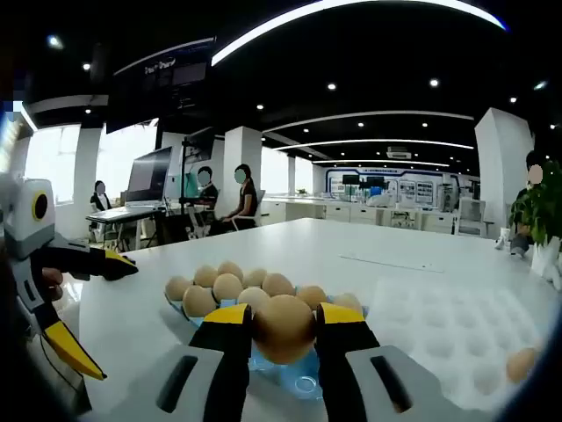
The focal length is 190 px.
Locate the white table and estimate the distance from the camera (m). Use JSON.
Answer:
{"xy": [334, 246], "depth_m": 0.586}

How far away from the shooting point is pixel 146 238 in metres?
2.92

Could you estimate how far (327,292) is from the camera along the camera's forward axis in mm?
305

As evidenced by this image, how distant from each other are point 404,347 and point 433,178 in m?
7.17

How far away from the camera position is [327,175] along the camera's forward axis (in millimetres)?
6330

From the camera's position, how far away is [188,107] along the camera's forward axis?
58.0 cm

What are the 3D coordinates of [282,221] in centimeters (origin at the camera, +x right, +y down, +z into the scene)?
(-3.6, 5.4, 345.9)

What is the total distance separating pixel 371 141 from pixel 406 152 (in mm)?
1589

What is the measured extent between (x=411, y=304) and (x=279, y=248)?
424 millimetres

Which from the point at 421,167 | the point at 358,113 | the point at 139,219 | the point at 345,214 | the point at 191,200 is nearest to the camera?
the point at 139,219

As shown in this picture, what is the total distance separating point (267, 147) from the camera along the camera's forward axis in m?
5.79

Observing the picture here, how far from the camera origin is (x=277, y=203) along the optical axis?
3.55 meters

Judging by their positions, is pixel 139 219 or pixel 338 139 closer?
pixel 139 219

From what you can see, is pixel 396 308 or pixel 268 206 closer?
pixel 396 308

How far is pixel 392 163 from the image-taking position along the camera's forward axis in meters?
5.55

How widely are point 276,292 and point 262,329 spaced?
0.443 feet

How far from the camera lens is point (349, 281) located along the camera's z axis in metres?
0.34

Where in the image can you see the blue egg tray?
(290, 378)

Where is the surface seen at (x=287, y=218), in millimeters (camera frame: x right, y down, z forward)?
(61, 5, 3395)
